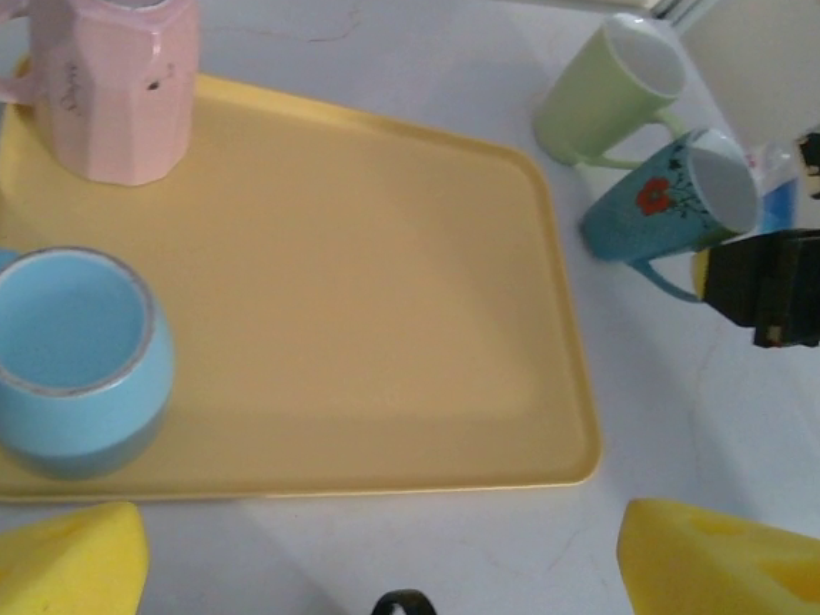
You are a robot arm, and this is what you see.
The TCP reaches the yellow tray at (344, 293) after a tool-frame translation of 2.2 centimetres left, 6.9 centimetres down and 26.4 centimetres forward.
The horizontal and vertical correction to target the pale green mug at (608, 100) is 17.8 centimetres right and 3.8 centimetres up.
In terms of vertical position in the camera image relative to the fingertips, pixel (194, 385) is further up.
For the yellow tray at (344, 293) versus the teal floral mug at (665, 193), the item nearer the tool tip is the yellow tray.
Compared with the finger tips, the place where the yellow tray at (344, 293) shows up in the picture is higher.
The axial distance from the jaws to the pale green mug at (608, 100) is 39.6 centimetres.
